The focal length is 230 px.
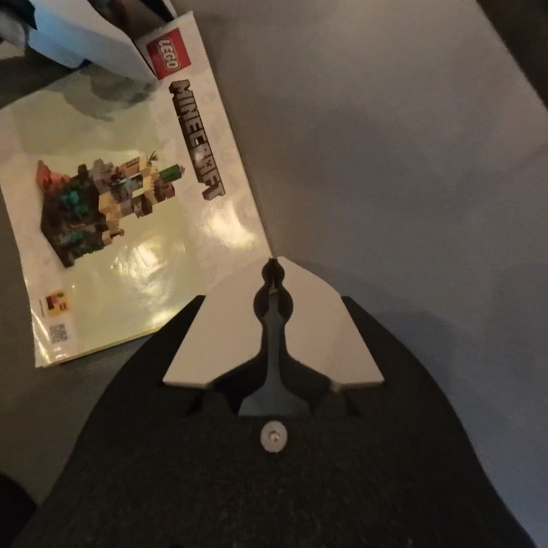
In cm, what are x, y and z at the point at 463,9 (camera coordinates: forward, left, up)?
(13.7, -11.3, 15.8)

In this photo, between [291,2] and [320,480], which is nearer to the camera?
[320,480]

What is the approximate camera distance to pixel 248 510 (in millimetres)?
40

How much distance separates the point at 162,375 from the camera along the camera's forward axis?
6.6 centimetres

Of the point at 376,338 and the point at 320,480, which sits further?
the point at 376,338

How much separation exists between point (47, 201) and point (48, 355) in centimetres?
11.5

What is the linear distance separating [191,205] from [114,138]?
0.080 metres

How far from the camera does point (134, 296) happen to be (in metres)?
0.162

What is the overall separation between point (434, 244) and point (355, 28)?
14.5 cm

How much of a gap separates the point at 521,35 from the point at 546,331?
16.9 centimetres

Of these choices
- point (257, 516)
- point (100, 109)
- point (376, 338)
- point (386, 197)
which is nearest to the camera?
point (257, 516)

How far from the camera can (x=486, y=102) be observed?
0.134 meters

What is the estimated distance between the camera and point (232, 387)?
6.8 cm

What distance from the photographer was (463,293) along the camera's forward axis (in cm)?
13.3

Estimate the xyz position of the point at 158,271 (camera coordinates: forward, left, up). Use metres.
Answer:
(0.160, 0.079, 0.001)

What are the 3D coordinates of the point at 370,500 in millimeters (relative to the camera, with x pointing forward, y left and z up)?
(41, -17, -40)

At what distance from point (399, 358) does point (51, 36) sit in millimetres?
226

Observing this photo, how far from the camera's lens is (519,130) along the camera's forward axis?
0.431 feet

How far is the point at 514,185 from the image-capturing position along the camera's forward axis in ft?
0.430

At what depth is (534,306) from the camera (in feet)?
0.419

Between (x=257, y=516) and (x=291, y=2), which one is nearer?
(x=257, y=516)

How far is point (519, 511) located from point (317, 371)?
169 mm

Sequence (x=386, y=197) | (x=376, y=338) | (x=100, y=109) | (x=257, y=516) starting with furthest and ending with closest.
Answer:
(x=100, y=109) > (x=386, y=197) > (x=376, y=338) > (x=257, y=516)
